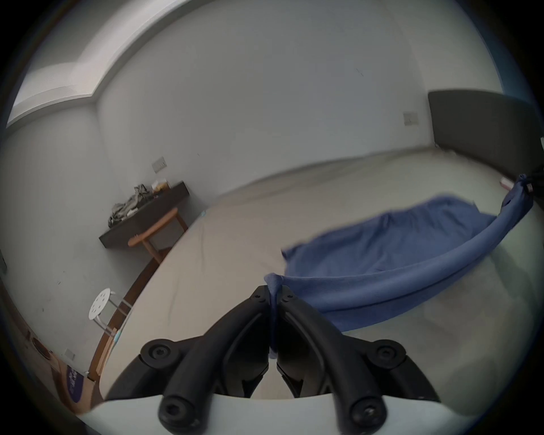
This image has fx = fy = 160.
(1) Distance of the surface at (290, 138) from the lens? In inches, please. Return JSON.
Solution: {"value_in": 41.1}
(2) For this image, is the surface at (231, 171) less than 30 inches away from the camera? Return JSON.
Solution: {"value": false}
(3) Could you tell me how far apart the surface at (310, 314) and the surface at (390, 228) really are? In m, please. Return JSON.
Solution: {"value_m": 0.425}
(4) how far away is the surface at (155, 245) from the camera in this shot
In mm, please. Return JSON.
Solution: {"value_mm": 1692}
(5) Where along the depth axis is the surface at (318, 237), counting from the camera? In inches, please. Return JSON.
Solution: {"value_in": 17.7}
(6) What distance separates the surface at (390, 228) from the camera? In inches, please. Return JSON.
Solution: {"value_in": 14.4}
